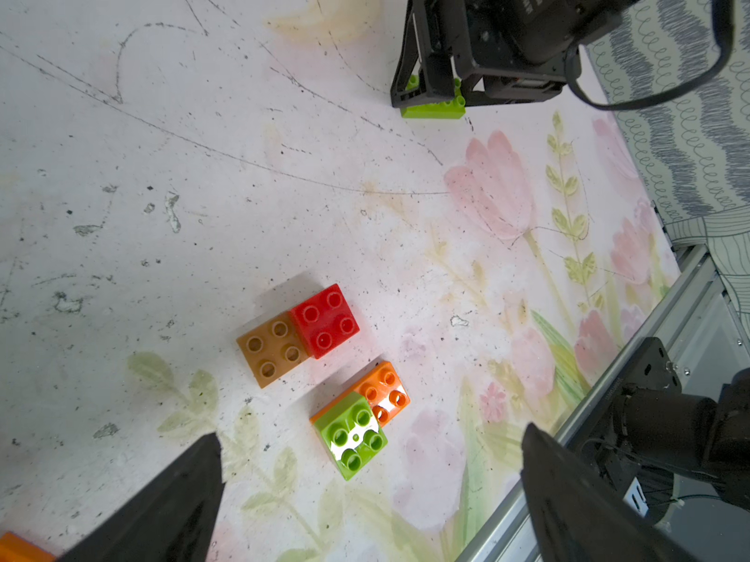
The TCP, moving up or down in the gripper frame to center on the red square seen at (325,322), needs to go 2 cm down.
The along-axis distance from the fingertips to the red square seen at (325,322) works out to 9 cm.
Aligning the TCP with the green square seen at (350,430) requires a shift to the left.
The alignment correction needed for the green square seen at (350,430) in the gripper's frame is 1 cm to the left and 7 cm down.
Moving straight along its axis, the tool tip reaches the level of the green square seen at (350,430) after 6 cm.
